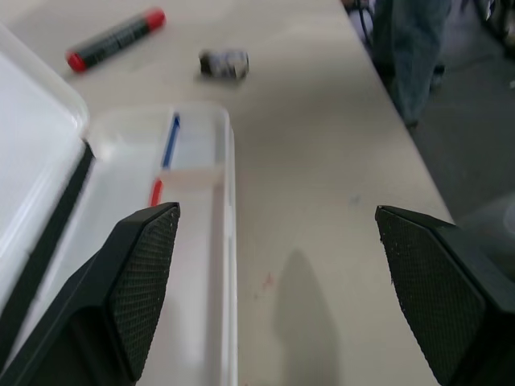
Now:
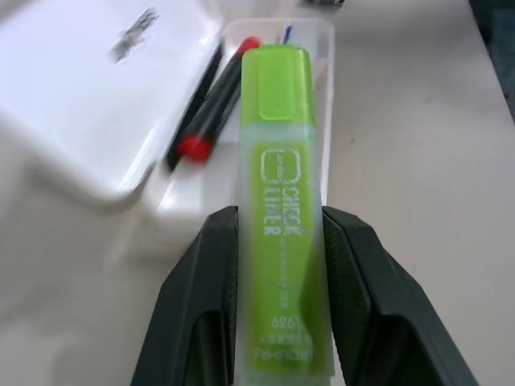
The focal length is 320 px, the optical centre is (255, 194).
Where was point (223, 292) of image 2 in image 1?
on the gripper
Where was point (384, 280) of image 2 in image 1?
on the gripper
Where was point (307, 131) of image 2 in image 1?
moved
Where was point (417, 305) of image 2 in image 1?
on the gripper
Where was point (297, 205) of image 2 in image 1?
out of view
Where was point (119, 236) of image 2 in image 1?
out of view
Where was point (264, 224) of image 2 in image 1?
out of view
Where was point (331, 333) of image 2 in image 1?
on the gripper
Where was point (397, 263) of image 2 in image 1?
on the gripper
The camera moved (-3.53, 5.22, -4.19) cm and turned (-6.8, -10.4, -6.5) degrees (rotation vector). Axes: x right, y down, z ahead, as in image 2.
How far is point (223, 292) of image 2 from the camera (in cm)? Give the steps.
Same point in image 1: it moves with the camera, so can't triangulate
Depth: about 6.0 cm
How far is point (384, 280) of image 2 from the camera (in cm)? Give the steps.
Same point in image 1: it moves with the camera, so can't triangulate
Depth: about 6.2 cm
